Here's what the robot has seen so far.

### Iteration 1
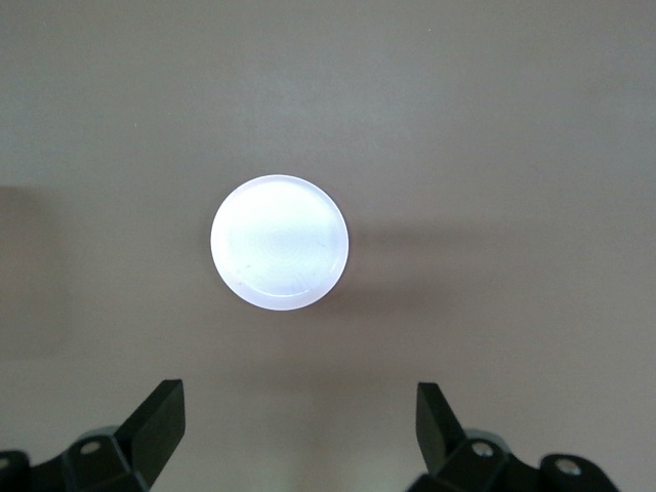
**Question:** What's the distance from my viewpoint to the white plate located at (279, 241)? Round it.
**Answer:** About 55cm.

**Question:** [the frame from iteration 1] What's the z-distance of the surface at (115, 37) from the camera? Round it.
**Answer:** About 50cm.

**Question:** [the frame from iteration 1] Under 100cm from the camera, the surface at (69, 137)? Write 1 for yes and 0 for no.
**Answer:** 1


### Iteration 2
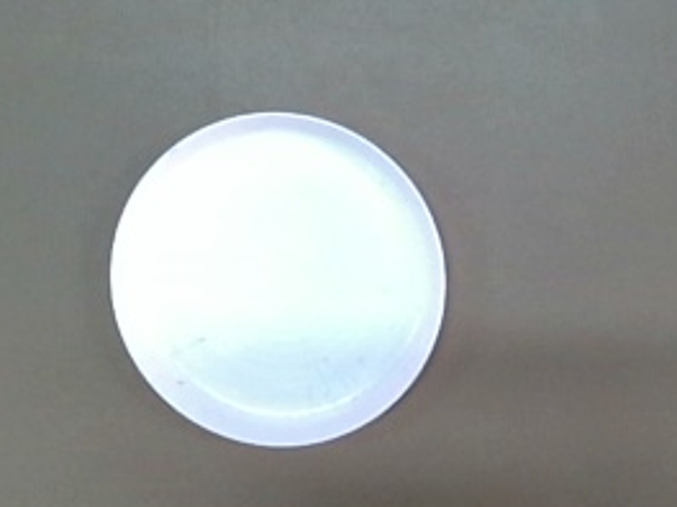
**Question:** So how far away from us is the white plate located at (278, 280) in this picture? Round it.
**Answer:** About 57cm.


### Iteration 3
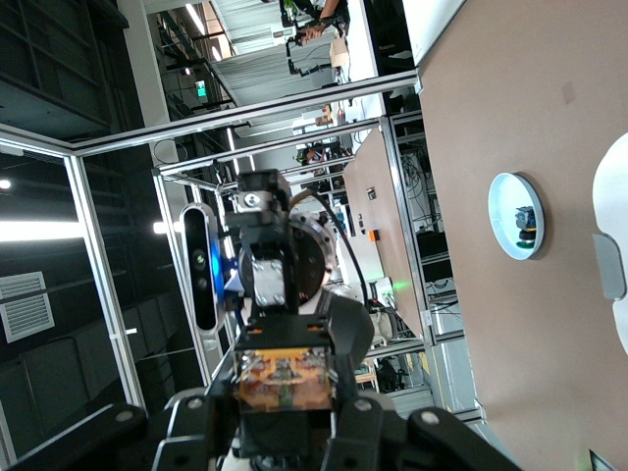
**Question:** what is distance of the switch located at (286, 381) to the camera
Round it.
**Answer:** About 13cm.

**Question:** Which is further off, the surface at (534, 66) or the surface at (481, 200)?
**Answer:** The surface at (481, 200).

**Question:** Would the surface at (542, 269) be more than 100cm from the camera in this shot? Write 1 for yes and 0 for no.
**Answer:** 0

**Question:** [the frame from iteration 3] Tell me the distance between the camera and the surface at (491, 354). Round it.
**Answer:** About 110cm.

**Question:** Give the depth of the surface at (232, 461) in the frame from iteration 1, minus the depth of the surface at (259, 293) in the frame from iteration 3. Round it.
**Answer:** 41cm.

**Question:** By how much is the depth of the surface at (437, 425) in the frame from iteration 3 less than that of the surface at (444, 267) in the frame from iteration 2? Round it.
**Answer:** 44cm.

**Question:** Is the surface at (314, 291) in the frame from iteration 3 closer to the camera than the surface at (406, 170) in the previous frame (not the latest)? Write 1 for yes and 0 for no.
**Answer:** 1

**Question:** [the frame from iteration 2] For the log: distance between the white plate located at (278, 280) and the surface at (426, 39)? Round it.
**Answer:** About 15cm.

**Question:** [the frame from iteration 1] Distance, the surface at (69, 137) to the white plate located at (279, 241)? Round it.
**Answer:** About 31cm.

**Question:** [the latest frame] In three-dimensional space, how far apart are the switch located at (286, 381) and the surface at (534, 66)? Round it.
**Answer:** About 73cm.

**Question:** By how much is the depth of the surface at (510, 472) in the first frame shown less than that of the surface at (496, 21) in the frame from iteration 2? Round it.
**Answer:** 45cm.

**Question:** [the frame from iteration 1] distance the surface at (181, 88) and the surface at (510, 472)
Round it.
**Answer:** About 54cm.

